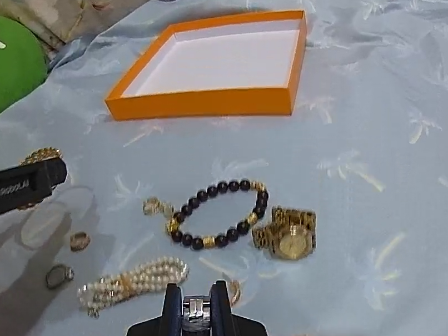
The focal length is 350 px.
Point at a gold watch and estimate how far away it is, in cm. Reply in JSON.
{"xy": [288, 234], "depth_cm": 19.1}
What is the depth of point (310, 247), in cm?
19.3
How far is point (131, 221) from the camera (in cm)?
25.5
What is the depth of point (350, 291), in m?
0.171
